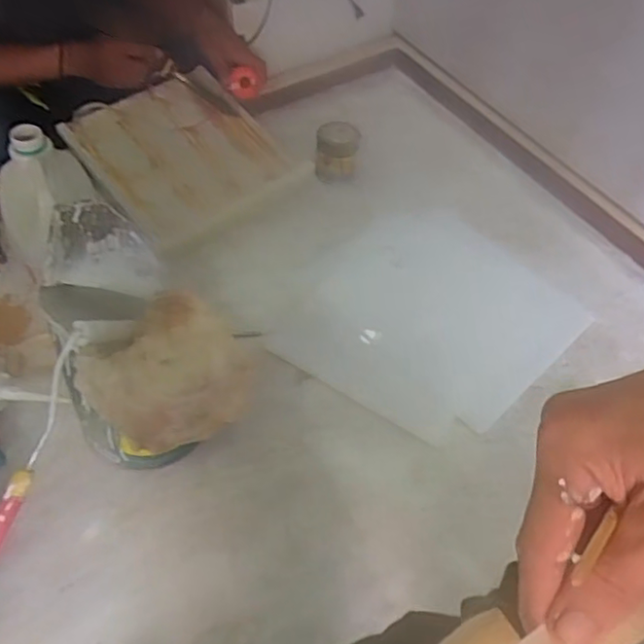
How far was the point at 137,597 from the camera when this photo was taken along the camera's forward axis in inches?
27.15

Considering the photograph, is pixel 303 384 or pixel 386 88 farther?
pixel 386 88

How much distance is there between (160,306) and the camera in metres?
0.651

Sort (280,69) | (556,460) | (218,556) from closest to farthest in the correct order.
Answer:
(556,460), (218,556), (280,69)

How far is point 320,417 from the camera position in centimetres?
82.6

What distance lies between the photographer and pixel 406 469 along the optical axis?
2.571 feet

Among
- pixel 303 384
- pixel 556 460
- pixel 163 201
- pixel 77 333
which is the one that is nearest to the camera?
pixel 556 460

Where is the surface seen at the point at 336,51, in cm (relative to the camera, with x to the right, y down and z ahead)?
(2.6, -49.8, 115.2)

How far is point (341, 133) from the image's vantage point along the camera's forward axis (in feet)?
3.349

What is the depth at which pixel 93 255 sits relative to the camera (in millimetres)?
625

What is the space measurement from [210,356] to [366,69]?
790 millimetres

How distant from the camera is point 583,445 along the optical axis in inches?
8.87

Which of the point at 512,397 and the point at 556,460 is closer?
the point at 556,460

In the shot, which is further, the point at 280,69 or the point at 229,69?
the point at 280,69

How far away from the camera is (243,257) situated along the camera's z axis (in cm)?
97.1

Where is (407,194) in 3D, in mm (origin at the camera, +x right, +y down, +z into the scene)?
(146, -220, 1077)

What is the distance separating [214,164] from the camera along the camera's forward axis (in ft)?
3.360

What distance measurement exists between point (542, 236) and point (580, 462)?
2.889 feet

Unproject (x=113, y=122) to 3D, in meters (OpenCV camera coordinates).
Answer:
(-0.334, -0.320, 1.003)

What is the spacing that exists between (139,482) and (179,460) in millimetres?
53

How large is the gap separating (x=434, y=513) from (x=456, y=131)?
70.2 centimetres

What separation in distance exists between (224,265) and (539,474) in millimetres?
771

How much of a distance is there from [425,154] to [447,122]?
0.308ft
